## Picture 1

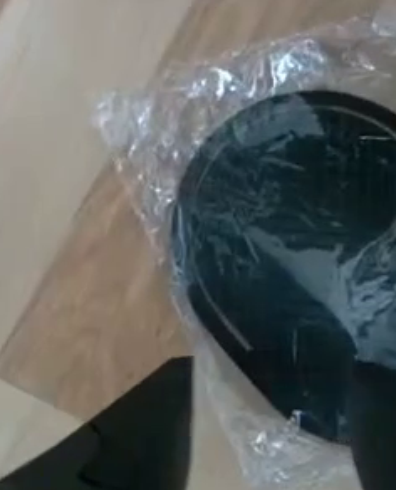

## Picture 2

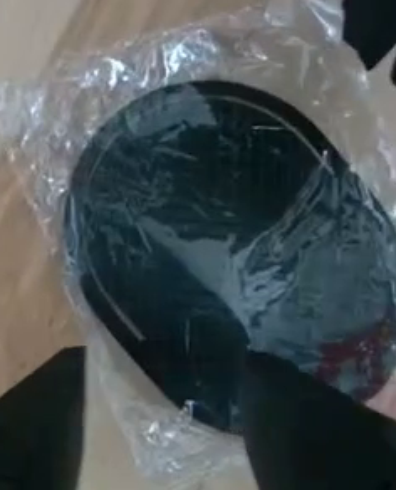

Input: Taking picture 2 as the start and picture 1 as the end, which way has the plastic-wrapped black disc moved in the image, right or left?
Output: right
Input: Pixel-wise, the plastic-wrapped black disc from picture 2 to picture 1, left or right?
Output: right
